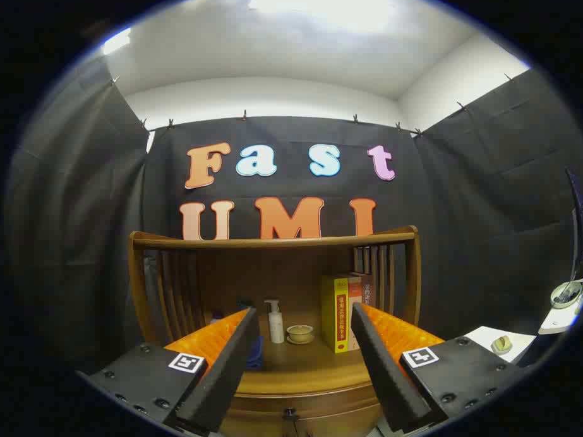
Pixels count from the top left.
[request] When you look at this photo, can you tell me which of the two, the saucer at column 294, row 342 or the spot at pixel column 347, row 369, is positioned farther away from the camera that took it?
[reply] The saucer at column 294, row 342.
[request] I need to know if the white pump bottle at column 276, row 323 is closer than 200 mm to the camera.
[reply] No.
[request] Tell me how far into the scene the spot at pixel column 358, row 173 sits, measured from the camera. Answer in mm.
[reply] 1160 mm.
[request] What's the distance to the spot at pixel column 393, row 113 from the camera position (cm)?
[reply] 192.9 cm.
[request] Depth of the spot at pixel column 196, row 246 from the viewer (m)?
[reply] 0.326 m.
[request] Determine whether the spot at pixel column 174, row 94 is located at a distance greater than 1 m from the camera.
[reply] Yes.
